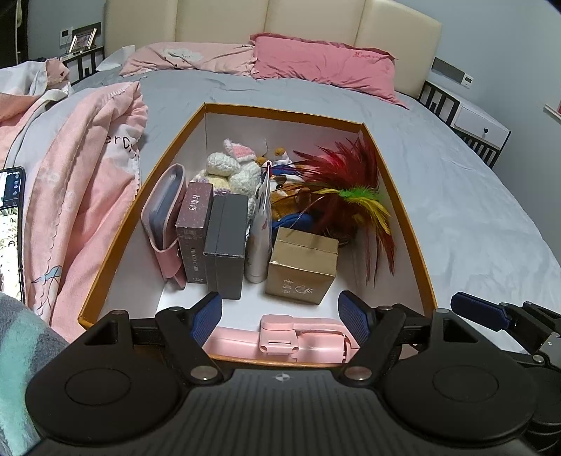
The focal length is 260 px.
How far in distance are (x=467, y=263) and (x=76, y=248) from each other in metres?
0.533

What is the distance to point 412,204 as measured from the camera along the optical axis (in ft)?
1.374

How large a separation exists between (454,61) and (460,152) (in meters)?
0.971

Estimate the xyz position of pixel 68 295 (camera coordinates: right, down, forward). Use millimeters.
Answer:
(-196, 56, 176)

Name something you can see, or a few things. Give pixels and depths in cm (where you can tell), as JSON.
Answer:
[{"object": "grey bed", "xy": [473, 196], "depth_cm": 50.1}, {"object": "phone", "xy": [12, 225]}]

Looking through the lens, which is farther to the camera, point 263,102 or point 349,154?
point 263,102

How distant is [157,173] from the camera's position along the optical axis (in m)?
0.203

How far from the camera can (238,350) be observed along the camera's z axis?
0.657ft

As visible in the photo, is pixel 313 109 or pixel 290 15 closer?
pixel 313 109

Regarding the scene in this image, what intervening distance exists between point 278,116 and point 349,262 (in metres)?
0.203

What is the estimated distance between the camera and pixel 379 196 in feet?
0.811

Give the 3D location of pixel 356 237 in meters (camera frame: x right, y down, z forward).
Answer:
(0.088, 0.004, 0.299)

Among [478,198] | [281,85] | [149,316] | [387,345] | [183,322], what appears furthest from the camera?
[281,85]

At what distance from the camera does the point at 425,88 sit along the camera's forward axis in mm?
1188

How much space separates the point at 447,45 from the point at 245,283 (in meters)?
1.729

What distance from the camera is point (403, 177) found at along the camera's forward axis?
0.483m

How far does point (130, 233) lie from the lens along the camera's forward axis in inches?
6.62

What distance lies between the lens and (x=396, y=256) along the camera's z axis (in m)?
0.200
